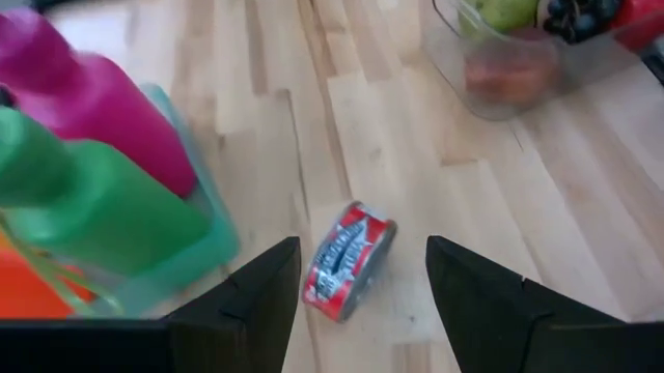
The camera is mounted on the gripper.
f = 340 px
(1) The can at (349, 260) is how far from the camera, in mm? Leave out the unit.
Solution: 211
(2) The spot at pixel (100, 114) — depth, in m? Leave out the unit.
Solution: 0.232
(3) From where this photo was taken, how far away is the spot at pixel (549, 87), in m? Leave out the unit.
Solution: 0.308
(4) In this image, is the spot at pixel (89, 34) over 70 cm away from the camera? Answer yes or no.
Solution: no
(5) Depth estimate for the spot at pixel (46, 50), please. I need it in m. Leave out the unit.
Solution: 0.202
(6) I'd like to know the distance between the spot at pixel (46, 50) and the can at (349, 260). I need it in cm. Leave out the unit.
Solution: 22.5
